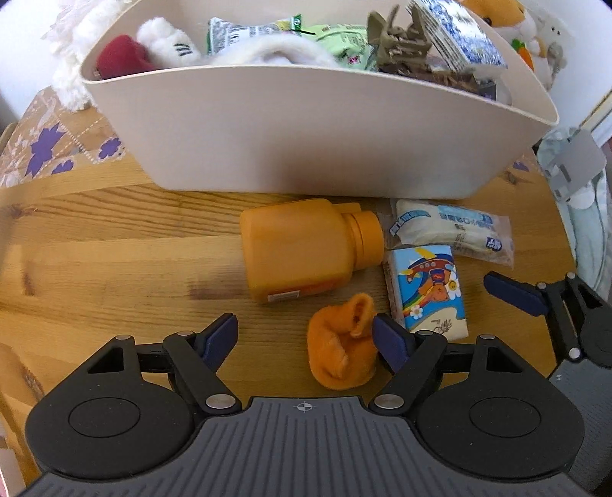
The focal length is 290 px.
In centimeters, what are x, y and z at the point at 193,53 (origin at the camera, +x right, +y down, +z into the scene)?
(-6.8, -12.2, 13.4)

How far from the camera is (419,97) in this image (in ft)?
0.343

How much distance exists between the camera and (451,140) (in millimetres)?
133

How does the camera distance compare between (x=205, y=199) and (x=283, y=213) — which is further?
(x=205, y=199)

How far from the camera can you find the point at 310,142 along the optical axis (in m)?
0.140

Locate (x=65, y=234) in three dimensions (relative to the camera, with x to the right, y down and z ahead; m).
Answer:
(-0.210, -0.016, 0.184)

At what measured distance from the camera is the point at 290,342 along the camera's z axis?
0.176m

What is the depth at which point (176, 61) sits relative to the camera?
4.95 inches

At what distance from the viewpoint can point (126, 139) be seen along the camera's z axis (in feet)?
0.443

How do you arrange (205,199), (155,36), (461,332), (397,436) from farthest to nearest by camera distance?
(205,199) → (461,332) → (155,36) → (397,436)

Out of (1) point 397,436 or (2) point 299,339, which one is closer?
(1) point 397,436

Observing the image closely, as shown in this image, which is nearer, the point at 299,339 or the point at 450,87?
the point at 450,87

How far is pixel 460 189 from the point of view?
193mm

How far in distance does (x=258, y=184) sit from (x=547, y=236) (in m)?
0.303

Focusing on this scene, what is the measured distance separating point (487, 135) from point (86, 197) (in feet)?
1.004

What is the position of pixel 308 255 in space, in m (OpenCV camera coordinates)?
(0.001, 0.002, 0.156)

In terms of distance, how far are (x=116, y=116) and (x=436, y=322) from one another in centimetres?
21.8

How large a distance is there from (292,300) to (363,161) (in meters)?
0.099

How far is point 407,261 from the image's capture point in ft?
0.582

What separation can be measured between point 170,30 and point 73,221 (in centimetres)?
17.8

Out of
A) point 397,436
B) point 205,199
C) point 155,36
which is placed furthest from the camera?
point 205,199

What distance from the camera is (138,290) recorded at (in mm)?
177

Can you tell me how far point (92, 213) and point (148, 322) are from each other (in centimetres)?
11.3
